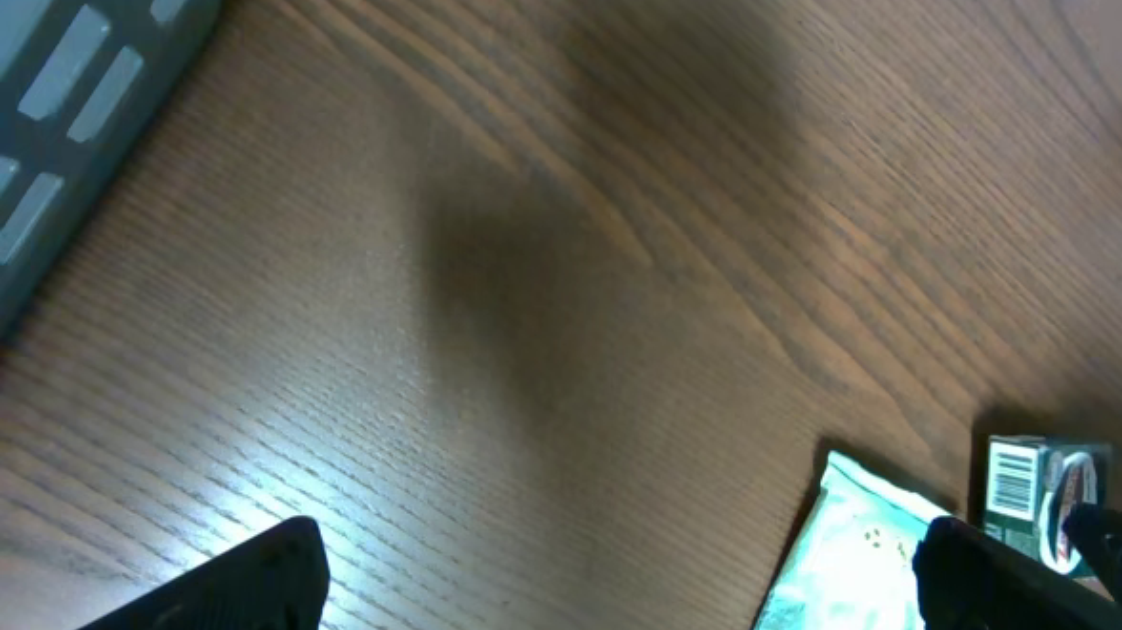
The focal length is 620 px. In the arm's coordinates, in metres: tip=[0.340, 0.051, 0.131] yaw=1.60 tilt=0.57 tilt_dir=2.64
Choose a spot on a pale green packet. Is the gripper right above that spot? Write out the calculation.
Pale green packet: pixel (842, 623)
Where the gripper would land: (496, 434)
Error right in the picture ≈ 0.131 m
Error up in the picture ≈ -0.074 m
Picture right, in the arm's axes = (cos(yaw), sin(yaw)) = (cos(1.60), sin(1.60)) = (-0.029, 1.000)
Picture up, in the arm's axes = (-sin(yaw), cos(yaw)) = (-1.000, -0.029)
Move = error right × picture right + error up × picture up = 0.131 × (-0.029, 1.000) + (-0.074) × (-1.000, -0.029) = (0.070, 0.133) m
Goal = tip + move = (0.340, 0.051) + (0.070, 0.133) = (0.410, 0.184) m
Distance to move = √(0.070² + 0.133²) = 0.150 m
Lined up (within 0.02 m)? 0.150 ≥ 0.02, so no
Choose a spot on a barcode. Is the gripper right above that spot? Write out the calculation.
Barcode: pixel (1016, 459)
Where the gripper would land: (496, 434)
Error right in the picture ≈ 0.226 m
Error up in the picture ≈ -0.016 m
Picture right, in the arm's axes = (cos(yaw), sin(yaw)) = (cos(1.60), sin(1.60)) = (-0.029, 1.000)
Picture up, in the arm's axes = (-sin(yaw), cos(yaw)) = (-1.000, -0.029)
Move = error right × picture right + error up × picture up = 0.226 × (-0.029, 1.000) + (-0.016) × (-1.000, -0.029) = (0.009, 0.226) m
Goal = tip + move = (0.340, 0.051) + (0.009, 0.226) = (0.349, 0.277) m
Distance to move = √(0.009² + 0.226²) = 0.226 m
Lined up (within 0.02 m)? 0.226 ≥ 0.02, so no
